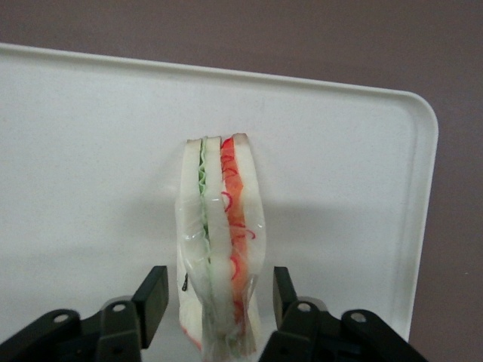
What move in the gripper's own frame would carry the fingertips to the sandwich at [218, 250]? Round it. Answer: Left by 0.00 m; up by 0.02 m; back by 0.01 m.
